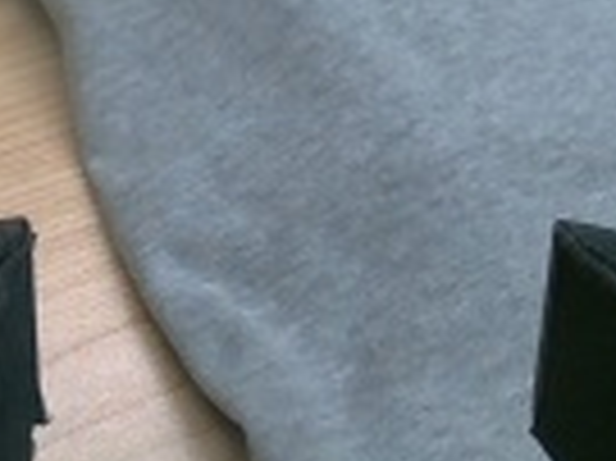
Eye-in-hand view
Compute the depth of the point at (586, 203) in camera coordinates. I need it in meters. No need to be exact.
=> 0.20m from the camera.
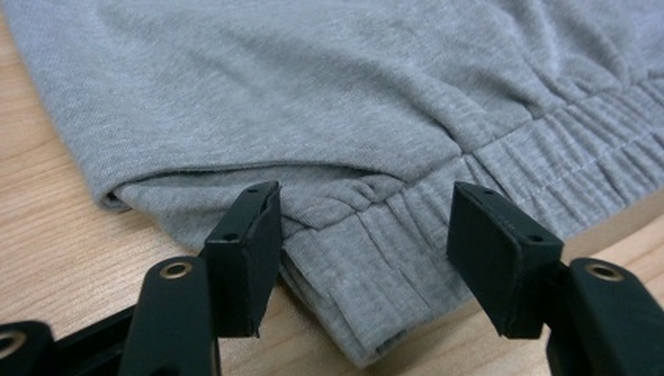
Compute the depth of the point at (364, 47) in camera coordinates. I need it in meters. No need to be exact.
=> 0.15m from the camera.
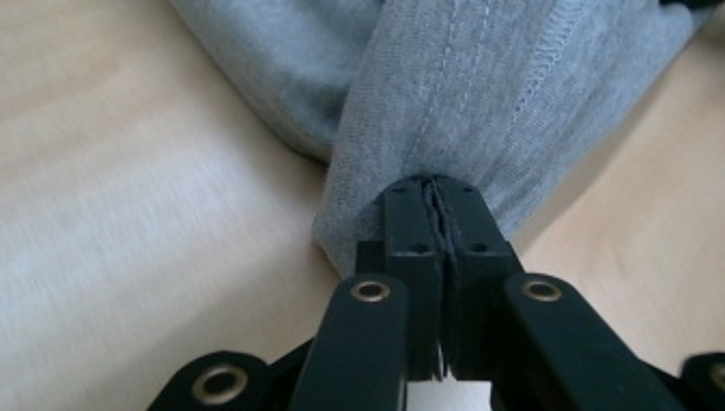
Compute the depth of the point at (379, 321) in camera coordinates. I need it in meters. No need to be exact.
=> 0.06m from the camera.
